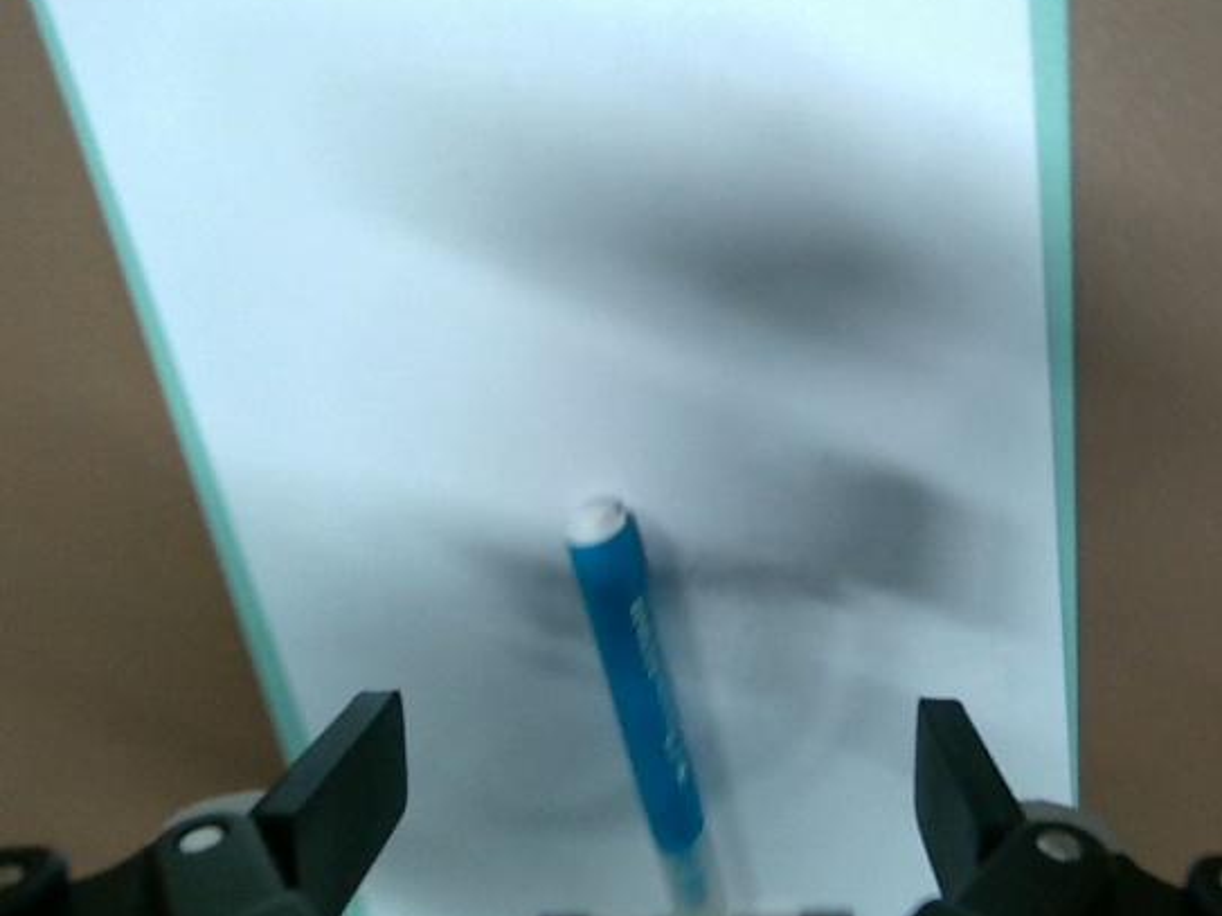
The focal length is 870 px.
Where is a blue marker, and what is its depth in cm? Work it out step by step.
Position in the image: (608, 557)
Edge pixels: (621, 726), (675, 712)
Size in pixels = √((675 − 621)² + (726 − 712)²) = 56 px
Physical size ≈ 1.4 cm
Depth = focal length × physical size / size in pixels = 870 × 1.4 / 56 = 21.8 cm
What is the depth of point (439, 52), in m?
0.190
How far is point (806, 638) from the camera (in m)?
0.224
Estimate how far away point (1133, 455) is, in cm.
20.3
